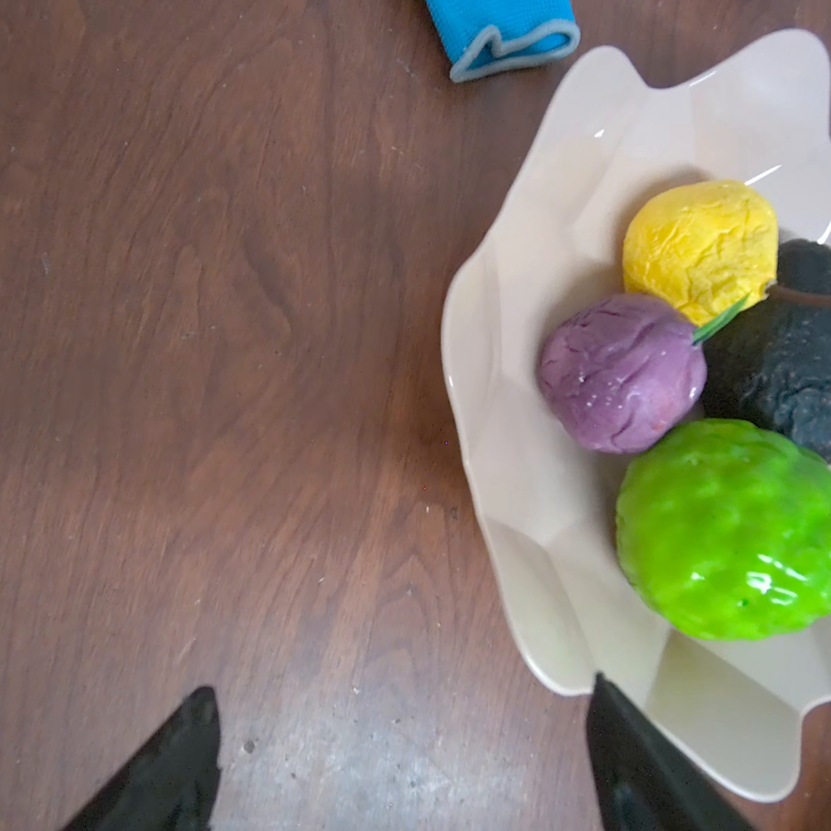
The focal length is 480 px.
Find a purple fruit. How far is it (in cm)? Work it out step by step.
Pixel: (620, 377)
Opposite edges: (575, 316), (672, 426)
Apparent span = √((672 − 575)² + (426 − 316)²) = 147 px
Physical span ≈ 5.3 cm
Depth = focal length × physical span / apparent span = 480 × 5.3 / 147 = 17.3 cm
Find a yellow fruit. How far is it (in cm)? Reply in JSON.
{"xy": [701, 244], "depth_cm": 18.8}
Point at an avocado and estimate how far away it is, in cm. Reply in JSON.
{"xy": [792, 381], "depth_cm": 19.2}
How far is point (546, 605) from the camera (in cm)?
16.4
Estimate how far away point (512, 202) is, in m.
0.166
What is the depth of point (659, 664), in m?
0.191
